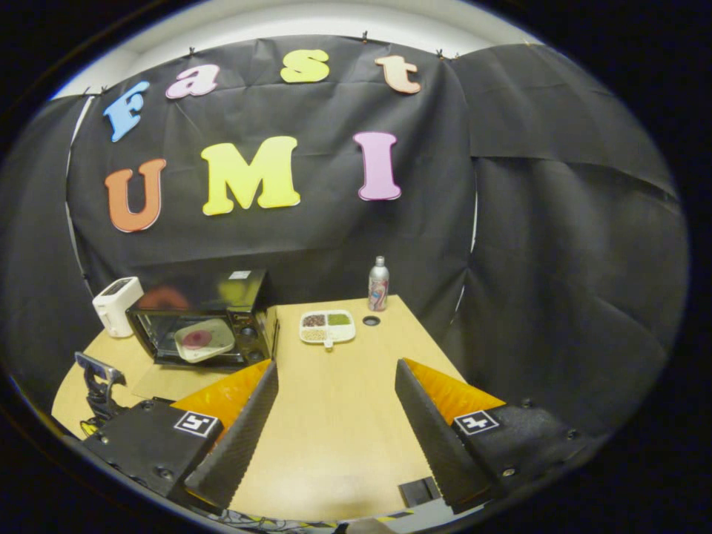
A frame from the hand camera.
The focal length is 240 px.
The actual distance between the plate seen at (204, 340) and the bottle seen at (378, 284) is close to 20.8 in.
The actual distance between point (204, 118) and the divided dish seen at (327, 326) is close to 37.4 in.
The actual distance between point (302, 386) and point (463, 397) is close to 17.7 in.
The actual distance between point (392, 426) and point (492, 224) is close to 33.2 in.
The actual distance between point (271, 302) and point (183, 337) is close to 10.9 in.
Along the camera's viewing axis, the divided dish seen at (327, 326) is 25.6 in out.
